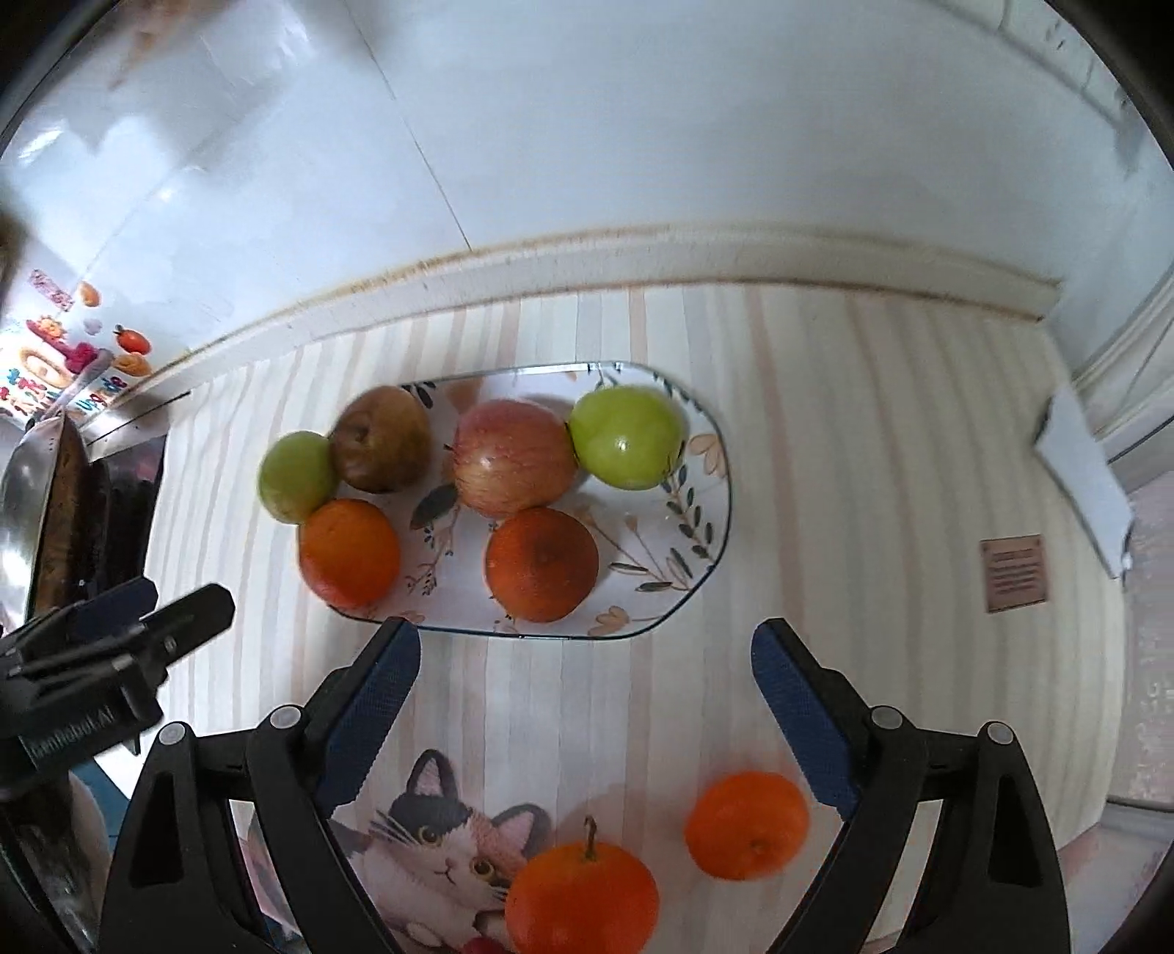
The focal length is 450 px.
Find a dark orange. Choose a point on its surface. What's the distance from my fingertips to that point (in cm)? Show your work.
Where the fingertips would meet: at (587, 623), depth ≈ 12.9 cm
Dark orange: at (540, 558), depth ≈ 20.4 cm
Forward = object depth − fingertip depth = 20.4 − 12.9 = 7.5 cm
Right of the fingertips ≈ -2.1 cm
Down from the fingertips ≈ -1.0 cm
Distance = √(forward² + right² + down²) = √(7.5² + (-2.1)² + (-1.0)²) = 7.9 cm
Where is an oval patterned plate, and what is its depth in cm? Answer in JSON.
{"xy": [662, 538], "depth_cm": 24.5}
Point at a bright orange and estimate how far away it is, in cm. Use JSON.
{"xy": [748, 826], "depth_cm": 15.9}
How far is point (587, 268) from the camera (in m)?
0.304
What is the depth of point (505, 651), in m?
0.249
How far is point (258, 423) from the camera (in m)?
0.348
